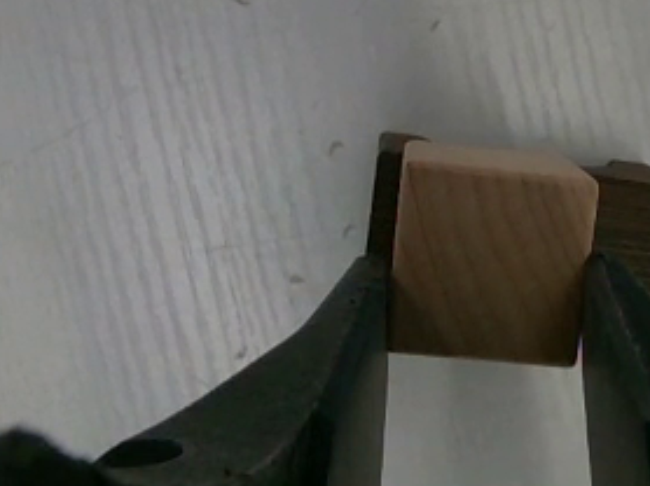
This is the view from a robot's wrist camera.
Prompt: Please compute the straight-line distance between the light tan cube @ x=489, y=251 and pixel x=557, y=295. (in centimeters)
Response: 1.2 centimeters

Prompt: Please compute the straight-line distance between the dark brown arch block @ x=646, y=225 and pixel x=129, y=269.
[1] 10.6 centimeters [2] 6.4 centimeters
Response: [1] 10.6 centimeters

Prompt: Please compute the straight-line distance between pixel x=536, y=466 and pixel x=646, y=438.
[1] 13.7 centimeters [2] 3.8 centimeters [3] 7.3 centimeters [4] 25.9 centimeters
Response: [1] 13.7 centimeters

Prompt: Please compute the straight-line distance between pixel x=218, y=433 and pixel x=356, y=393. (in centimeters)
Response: 1.5 centimeters

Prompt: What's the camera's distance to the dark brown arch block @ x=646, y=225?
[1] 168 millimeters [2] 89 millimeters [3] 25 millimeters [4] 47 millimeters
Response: [1] 168 millimeters

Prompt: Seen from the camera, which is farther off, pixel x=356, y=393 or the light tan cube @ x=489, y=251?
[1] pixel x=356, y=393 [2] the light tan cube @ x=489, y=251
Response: [2] the light tan cube @ x=489, y=251

